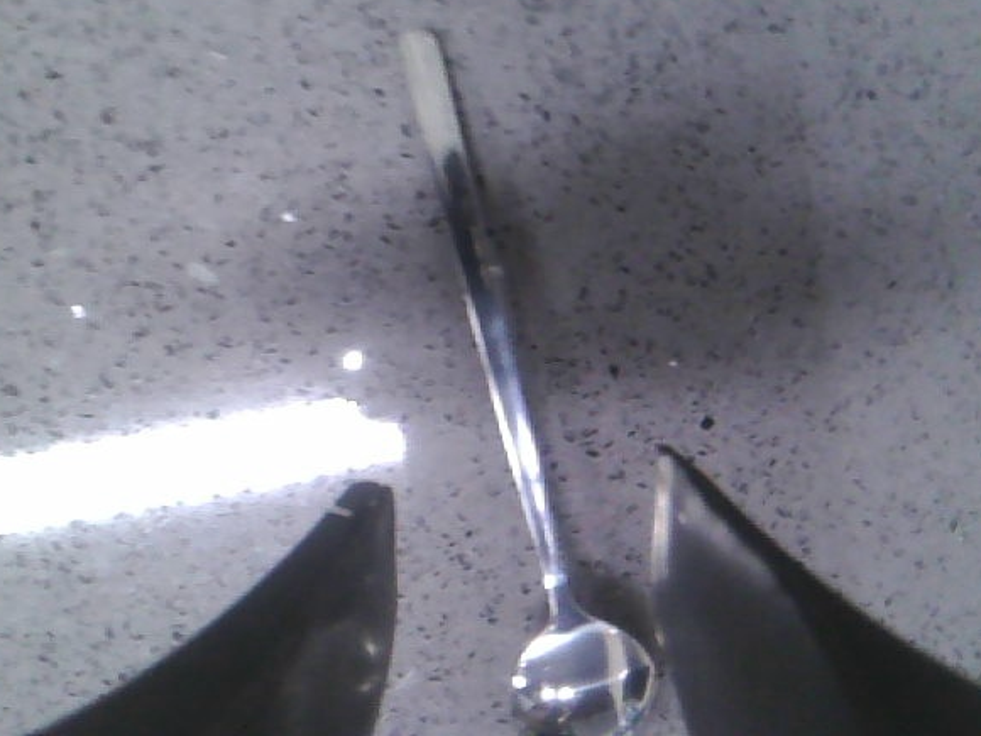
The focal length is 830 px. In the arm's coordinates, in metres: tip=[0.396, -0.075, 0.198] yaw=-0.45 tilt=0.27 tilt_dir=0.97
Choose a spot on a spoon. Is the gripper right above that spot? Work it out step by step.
Spoon: at (582, 675)
Going straight down, the gripper lands at: (516, 414)
Error right in the picture ≈ 0.015 m
Error up in the picture ≈ -0.067 m
Picture right, in the arm's axes = (cos(yaw), sin(yaw)) = (cos(-0.45), sin(-0.45)) = (0.900, -0.435)
Picture up, in the arm's axes = (-sin(yaw), cos(yaw)) = (0.435, 0.900)
Move = error right · picture right + error up · picture up = 0.015 · (0.900, -0.435) + (-0.067) · (0.435, 0.900) = (-0.016, -0.067) m
New position = tip + move = (0.396, -0.075) + (-0.016, -0.067) = (0.380, -0.142) m
Length of the move = √((-0.016)² + (-0.067)²) = 0.069 m
Lined up (within 0.02 m)? 0.069 ≥ 0.02, so no
